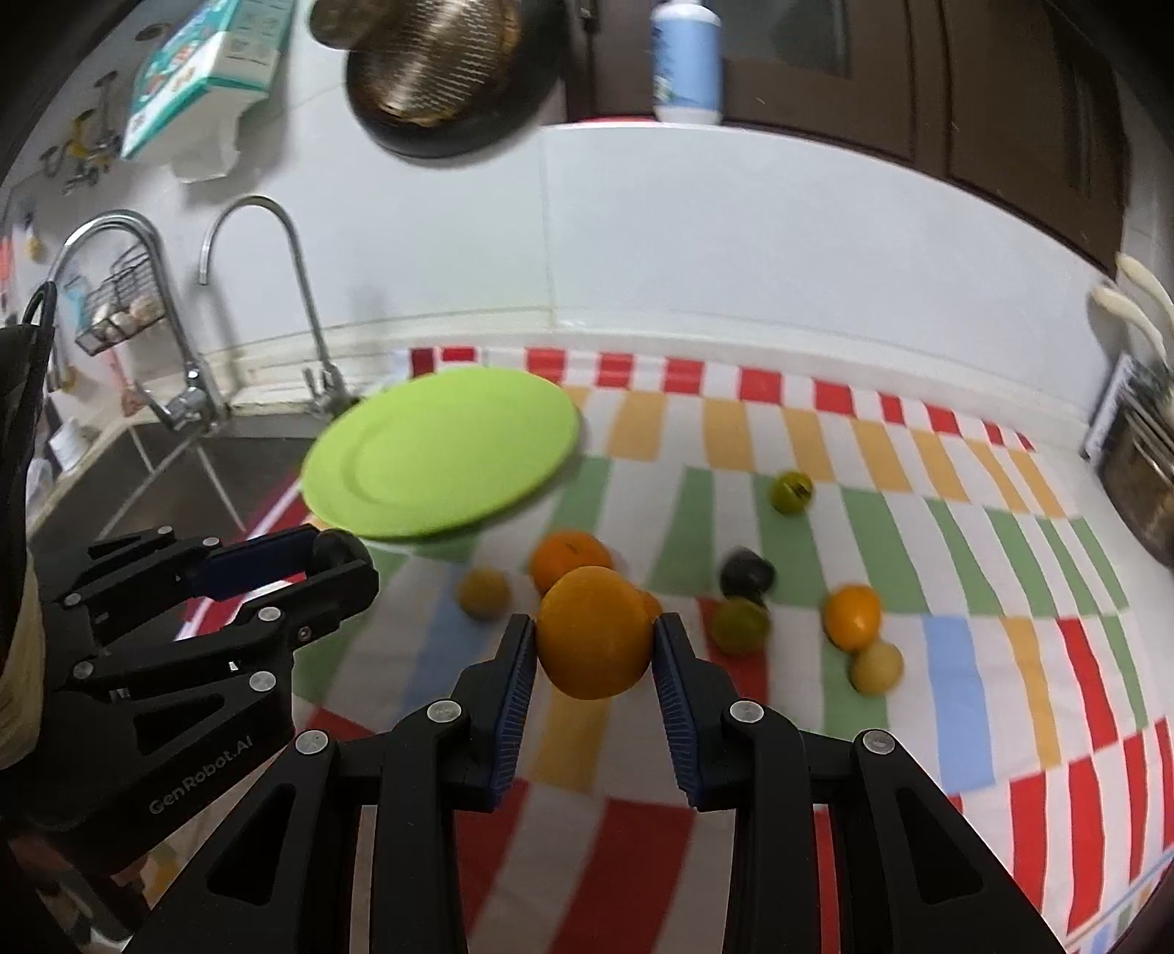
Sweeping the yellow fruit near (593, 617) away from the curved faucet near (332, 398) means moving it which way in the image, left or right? Right.
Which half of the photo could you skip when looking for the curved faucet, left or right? Right.
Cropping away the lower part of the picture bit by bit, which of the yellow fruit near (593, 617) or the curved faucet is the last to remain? The curved faucet.
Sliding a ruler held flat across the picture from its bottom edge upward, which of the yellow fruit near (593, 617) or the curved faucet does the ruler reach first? The yellow fruit.
